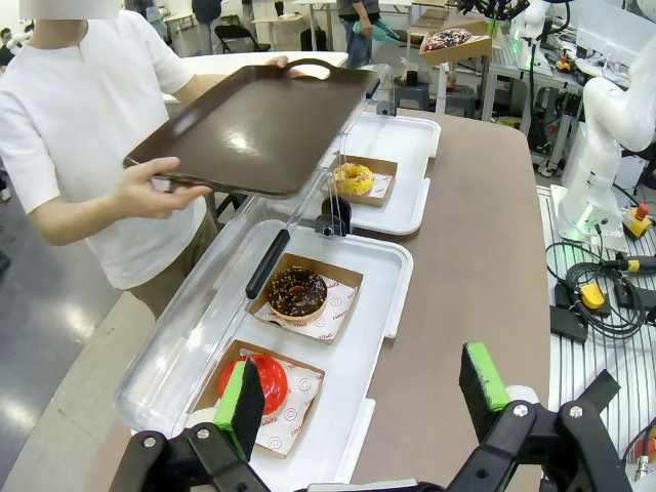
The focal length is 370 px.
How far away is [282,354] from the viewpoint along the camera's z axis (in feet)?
1.632

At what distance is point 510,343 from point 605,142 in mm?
596

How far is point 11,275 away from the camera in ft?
6.255

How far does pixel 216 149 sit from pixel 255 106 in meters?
0.139

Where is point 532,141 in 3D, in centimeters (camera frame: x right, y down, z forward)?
(151.1, -80.4, 236.3)

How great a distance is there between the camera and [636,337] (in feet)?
2.070

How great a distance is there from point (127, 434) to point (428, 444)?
1.365 ft

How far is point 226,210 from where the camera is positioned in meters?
2.053

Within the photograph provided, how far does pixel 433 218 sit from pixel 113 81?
0.641 m

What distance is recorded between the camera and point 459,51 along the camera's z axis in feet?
1.839

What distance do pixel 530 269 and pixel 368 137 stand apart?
0.516m

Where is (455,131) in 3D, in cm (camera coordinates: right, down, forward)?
(35.1, -32.7, 93.9)

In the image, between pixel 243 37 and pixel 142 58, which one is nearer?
pixel 142 58

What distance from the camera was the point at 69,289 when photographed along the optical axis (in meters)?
1.797

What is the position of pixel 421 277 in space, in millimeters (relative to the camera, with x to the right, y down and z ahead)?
(160, 44, 613)

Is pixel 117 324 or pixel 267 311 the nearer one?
pixel 267 311

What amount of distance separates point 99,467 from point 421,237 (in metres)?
0.663

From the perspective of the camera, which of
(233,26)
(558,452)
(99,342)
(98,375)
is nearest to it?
(558,452)

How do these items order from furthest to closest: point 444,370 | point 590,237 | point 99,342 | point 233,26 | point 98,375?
point 233,26 → point 99,342 → point 98,375 → point 590,237 → point 444,370

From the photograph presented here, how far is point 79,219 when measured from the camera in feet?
1.442

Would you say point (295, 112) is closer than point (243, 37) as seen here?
Yes

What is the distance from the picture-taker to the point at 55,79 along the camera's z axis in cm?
41.0

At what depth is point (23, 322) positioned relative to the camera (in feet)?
5.370
